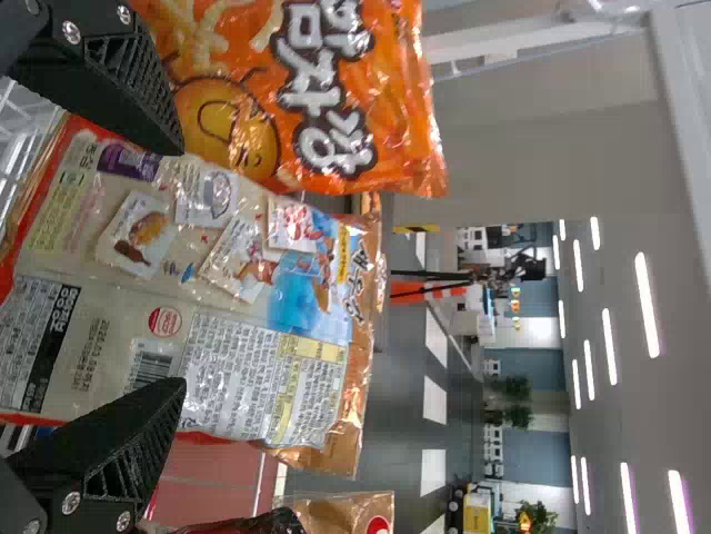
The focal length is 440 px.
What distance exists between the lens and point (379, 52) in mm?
302

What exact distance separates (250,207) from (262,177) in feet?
0.15

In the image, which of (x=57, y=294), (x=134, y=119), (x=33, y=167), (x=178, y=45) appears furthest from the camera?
(x=178, y=45)

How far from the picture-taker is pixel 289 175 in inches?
11.31

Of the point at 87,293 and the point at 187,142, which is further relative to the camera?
the point at 187,142

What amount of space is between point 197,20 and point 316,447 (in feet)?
0.89

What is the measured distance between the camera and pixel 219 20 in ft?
0.91

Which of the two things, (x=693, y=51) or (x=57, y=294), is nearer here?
(x=57, y=294)

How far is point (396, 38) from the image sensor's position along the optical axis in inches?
12.19

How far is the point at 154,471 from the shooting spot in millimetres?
121

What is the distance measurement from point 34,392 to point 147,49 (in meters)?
0.16

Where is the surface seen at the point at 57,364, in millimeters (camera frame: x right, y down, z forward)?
(-138, 46, 198)

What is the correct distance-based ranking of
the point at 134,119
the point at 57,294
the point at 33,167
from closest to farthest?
the point at 134,119, the point at 57,294, the point at 33,167

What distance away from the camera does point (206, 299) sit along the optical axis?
224 mm

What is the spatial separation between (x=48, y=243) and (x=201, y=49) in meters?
0.15

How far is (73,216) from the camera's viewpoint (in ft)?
0.71

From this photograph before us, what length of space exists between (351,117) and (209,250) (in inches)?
5.31

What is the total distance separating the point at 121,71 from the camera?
0.13 m

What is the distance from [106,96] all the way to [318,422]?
0.18m

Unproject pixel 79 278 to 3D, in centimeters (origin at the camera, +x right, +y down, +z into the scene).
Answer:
(-13.4, 0.7, 20.7)

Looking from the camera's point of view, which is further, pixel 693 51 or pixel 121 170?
pixel 693 51

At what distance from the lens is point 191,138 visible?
27.5 centimetres

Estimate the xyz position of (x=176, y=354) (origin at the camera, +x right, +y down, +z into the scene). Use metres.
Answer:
(-0.090, 0.044, 0.213)
